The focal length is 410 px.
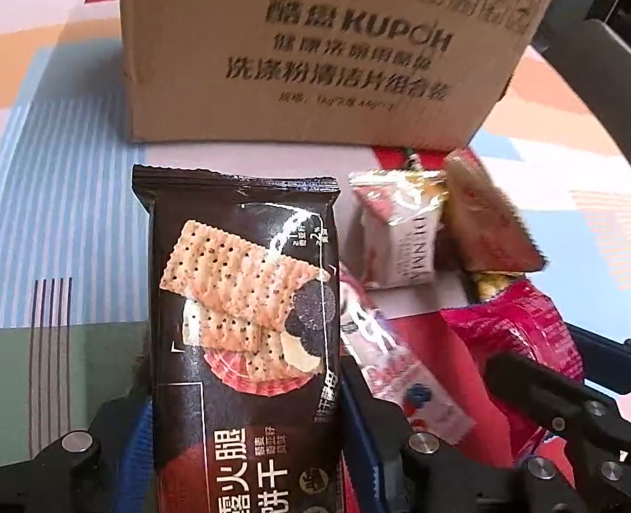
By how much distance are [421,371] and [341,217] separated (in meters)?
0.095

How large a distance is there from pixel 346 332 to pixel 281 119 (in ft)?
0.406

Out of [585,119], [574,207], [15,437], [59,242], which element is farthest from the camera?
[585,119]

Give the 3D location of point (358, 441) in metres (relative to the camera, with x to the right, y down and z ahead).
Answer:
(0.011, 0.042, 0.089)

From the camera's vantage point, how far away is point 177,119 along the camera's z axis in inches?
8.12

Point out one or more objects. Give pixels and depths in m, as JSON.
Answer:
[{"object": "dark cracker packet", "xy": [248, 341], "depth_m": 0.100}]

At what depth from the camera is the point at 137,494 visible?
0.231 ft

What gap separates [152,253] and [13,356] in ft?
0.351

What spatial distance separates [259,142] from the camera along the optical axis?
0.242 m

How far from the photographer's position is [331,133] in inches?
9.55

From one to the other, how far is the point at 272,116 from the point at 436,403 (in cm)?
17.1

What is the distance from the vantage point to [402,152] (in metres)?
0.272

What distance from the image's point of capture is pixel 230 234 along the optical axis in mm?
107

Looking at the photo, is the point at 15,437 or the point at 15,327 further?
the point at 15,327

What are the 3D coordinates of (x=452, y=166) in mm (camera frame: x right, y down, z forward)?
(64, -40, 179)

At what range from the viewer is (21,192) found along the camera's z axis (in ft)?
0.601

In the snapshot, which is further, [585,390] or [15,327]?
[15,327]

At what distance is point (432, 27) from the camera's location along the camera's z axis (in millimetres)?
188
